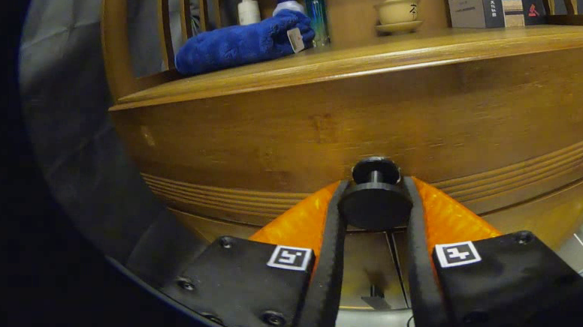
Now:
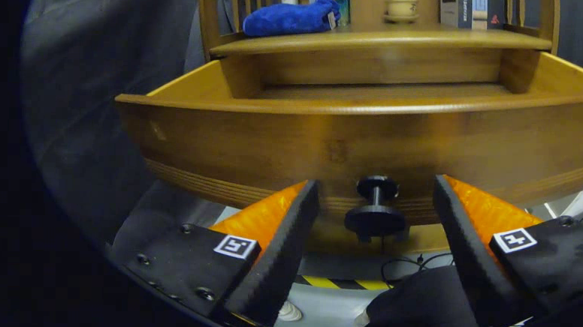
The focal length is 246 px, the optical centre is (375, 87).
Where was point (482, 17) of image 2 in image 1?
[516, 9]
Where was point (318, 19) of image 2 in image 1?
[266, 38]
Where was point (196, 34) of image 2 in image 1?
hidden
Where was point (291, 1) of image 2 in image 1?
[250, 21]
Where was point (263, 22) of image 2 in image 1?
[194, 53]
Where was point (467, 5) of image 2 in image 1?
out of view
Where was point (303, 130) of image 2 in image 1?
moved
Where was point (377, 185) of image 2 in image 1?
moved
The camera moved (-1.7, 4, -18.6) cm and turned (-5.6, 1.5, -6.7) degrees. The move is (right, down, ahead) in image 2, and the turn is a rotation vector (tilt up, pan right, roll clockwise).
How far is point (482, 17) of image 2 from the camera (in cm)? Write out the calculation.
In image 1: (516, 9)
Lens distortion: too large to triangulate
Estimated depth ≈ 47.5 cm
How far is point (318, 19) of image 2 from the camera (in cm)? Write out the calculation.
In image 1: (266, 38)
Lens distortion: too large to triangulate
Estimated depth ≈ 44.2 cm
